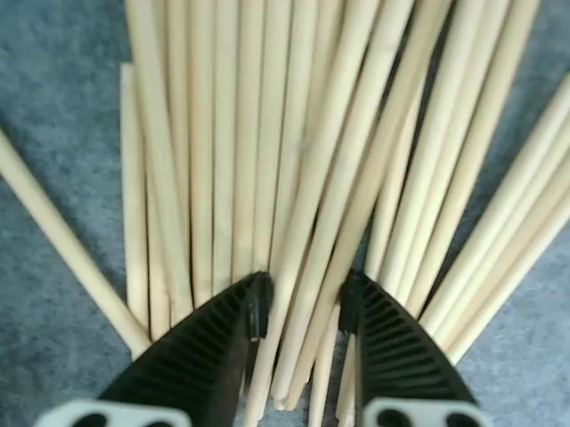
Q: Depth to the loose diagonal @ (62, 241), please.
a: 62mm b: 122mm c: 473mm d: 240mm
A: b
Q: Give an estimate of the distance between the surface at (107, 120) and the loose diagonal @ (62, 241).
a: 87mm b: 41mm c: 185mm d: 395mm
A: b
Q: please estimate depth for the surface at (107, 120)
a: 110mm b: 48mm c: 165mm d: 73mm
A: a
